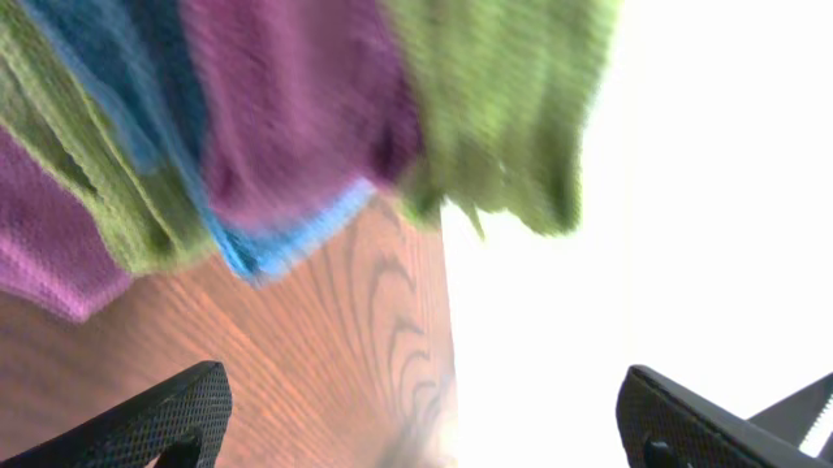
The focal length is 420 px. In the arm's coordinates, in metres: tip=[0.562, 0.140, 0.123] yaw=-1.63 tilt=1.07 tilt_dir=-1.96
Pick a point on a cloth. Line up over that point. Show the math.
Cloth: at (59, 271)
Where the gripper would land: (80, 197)
Error right in the picture ≈ -0.022 m
Error up in the picture ≈ 0.000 m
Picture right, in the arm's axes = (cos(yaw), sin(yaw)) = (cos(-1.63), sin(-1.63)) = (-0.059, -0.998)
Picture up, in the arm's axes = (-sin(yaw), cos(yaw)) = (0.998, -0.059)
Move = error right × picture right + error up × picture up = -0.022 × (-0.059, -0.998) + 0.000 × (0.998, -0.059) = (0.001, 0.022) m
Target = tip + move = (0.562, 0.140) + (0.001, 0.022) = (0.563, 0.162) m
Distance to move = √(0.001² + 0.022²) = 0.022 m
Lined up before the move (within 0.02 m)? 0.022 ≥ 0.02, so no
